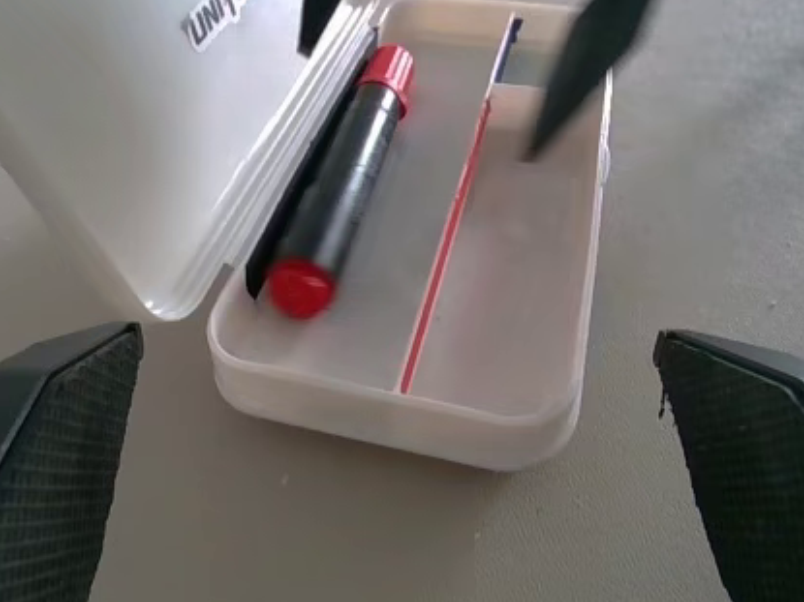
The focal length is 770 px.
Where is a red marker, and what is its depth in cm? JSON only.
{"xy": [338, 182], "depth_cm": 21.9}
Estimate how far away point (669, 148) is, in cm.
23.8
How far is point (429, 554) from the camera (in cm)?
15.1
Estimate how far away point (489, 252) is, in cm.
21.4
